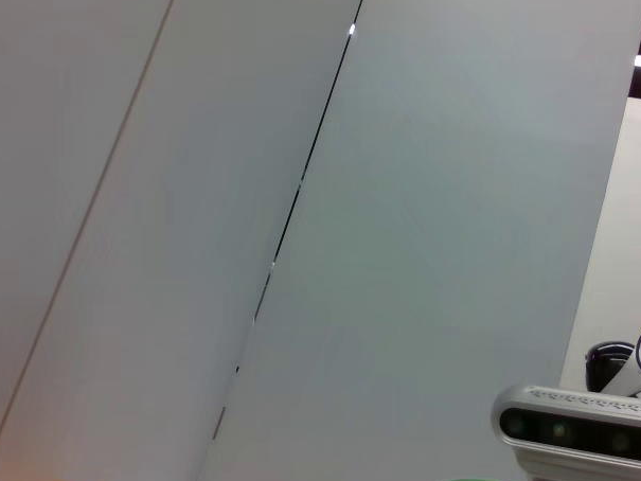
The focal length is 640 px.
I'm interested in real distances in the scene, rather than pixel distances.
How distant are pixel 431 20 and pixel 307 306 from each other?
1.465 ft

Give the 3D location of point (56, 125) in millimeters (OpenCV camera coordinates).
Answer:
(-189, -82, 465)

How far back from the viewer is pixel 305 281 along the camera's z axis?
0.88 meters

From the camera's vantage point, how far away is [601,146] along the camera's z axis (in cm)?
84.7

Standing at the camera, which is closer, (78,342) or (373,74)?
(78,342)

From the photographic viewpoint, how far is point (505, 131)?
874 millimetres

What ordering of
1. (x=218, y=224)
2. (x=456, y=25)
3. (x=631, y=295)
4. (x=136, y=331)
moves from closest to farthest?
(x=136, y=331) → (x=218, y=224) → (x=456, y=25) → (x=631, y=295)

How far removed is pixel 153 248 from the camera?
615mm

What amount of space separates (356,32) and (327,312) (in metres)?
0.41

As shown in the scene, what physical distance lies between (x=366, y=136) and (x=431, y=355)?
31.7 cm

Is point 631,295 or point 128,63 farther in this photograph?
point 631,295

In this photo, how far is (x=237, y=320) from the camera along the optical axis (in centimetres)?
84.0

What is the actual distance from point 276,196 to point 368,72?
23.9 cm

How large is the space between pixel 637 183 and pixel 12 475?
2.78 metres

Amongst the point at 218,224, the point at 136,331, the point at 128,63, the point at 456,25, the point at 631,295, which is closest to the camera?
the point at 128,63

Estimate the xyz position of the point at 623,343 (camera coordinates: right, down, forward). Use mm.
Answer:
(932, 319, 2010)

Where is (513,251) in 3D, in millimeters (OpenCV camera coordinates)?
(248, 14, 836)

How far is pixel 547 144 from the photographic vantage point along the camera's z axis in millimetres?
860

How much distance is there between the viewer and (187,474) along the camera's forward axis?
815 mm

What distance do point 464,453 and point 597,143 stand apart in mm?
432

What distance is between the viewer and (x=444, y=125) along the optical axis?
893mm

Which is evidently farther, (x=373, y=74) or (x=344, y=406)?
(x=373, y=74)

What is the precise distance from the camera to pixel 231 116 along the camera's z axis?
691mm
